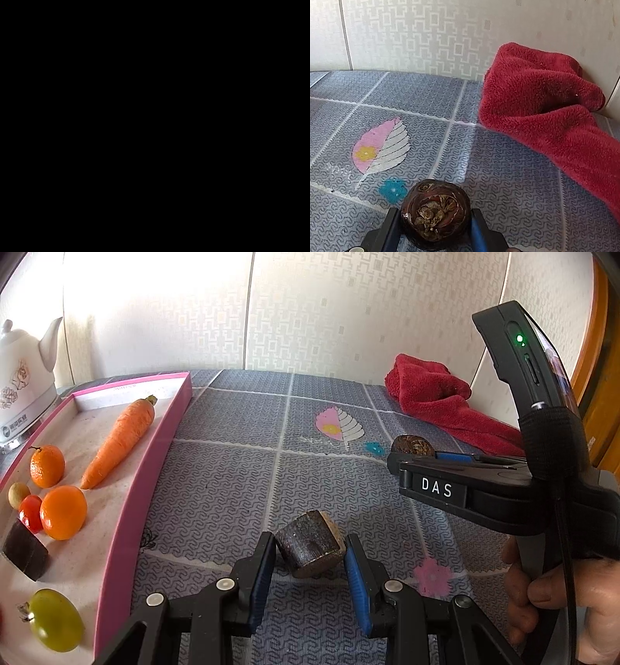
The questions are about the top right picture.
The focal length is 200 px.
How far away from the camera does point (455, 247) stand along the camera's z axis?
0.347 feet

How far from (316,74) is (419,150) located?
0.24 m

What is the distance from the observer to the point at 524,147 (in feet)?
0.59

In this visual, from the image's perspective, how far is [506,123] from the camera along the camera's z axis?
156mm

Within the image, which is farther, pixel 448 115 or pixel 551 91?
pixel 448 115

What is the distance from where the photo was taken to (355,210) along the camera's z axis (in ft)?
0.37

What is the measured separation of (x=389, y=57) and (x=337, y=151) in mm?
162

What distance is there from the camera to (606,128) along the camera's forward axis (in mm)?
232

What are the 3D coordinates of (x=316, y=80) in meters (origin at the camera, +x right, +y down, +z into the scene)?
(-0.213, -0.077, 0.238)

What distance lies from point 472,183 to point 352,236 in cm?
9.1

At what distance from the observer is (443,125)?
188mm

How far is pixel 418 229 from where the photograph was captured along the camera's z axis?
9.4 cm

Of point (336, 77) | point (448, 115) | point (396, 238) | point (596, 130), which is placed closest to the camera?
point (396, 238)

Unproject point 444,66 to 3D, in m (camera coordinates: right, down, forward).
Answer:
(-0.025, -0.080, 0.263)

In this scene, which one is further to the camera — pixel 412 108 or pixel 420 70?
pixel 420 70

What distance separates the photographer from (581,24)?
0.646 feet

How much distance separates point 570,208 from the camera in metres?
0.14

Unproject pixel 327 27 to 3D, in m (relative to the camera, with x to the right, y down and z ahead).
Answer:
(-0.193, -0.160, 0.229)

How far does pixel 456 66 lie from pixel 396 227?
0.710ft

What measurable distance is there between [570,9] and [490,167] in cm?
20.6

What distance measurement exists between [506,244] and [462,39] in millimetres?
225

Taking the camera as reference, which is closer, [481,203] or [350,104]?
[481,203]

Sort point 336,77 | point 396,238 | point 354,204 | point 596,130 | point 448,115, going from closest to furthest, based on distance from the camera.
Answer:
point 396,238 < point 354,204 < point 596,130 < point 448,115 < point 336,77
